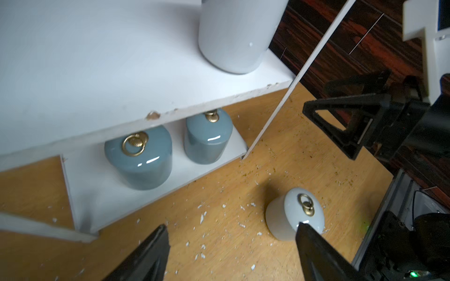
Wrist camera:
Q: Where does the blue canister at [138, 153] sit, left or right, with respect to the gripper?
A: Left
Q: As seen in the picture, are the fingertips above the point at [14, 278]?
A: Yes
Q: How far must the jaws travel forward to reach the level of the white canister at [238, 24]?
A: 3.8 in
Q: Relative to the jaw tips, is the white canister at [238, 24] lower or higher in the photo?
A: Higher
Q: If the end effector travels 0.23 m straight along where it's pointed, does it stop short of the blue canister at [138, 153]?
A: No
